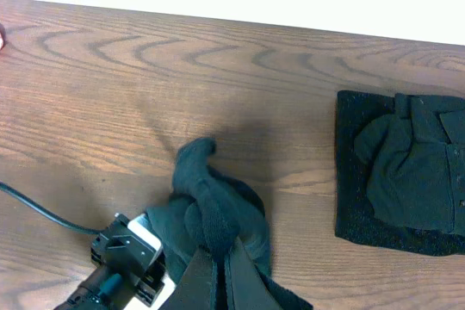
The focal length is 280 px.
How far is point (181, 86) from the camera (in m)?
0.545
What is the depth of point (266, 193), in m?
0.490
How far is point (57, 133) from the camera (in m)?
0.515
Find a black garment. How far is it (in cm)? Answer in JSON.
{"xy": [431, 143], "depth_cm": 41.9}
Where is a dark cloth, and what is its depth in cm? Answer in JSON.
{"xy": [362, 107], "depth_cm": 47.9}
